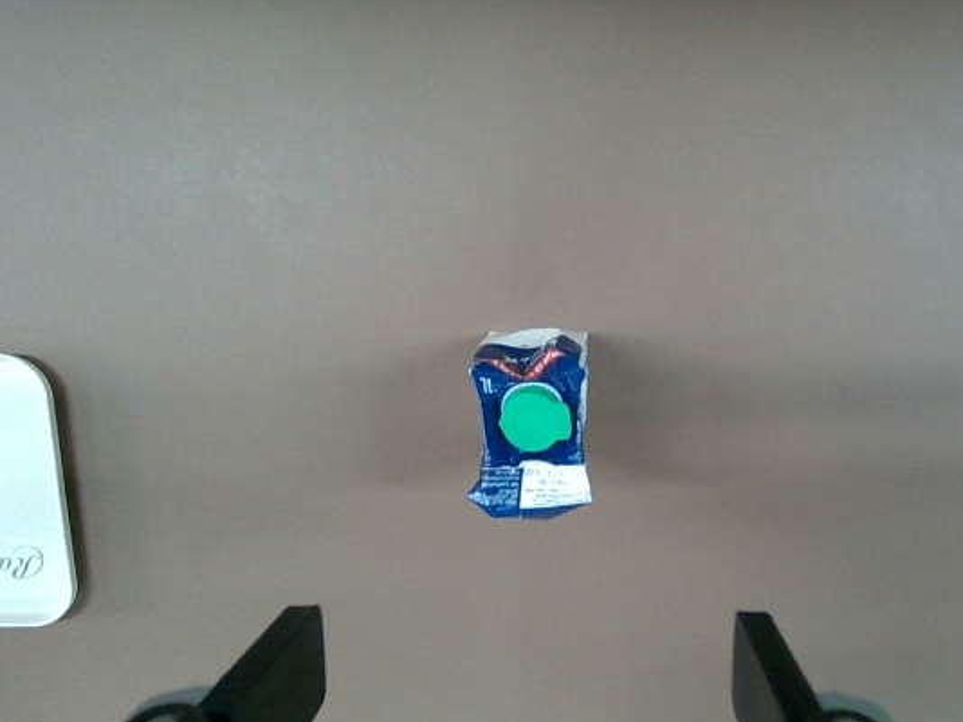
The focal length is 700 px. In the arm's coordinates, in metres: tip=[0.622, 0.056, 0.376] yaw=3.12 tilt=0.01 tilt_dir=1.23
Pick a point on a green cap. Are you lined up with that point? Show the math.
Green cap: at (534, 421)
Spot straight below the gripper: (557, 447)
Offset right in the image ≈ -0.010 m
Offset up in the image ≈ 0.014 m
Image right, in the arm's axes = (cos(yaw), sin(yaw)) = (cos(3.12), sin(3.12)) = (-1.000, 0.022)
Image up, in the arm's axes = (-sin(yaw), cos(yaw)) = (-0.022, -1.000)
Move = offset right · image right + offset up · image up = -0.010 · (-1.000, 0.022) + 0.014 · (-0.022, -1.000) = (0.010, -0.014) m
New position = tip + move = (0.622, 0.056) + (0.010, -0.014) = (0.632, 0.042) m
Distance to move = √(0.010² + (-0.014)²) = 0.017 m
Lined up (within 0.02 m)? 0.017 < 0.02, so yes
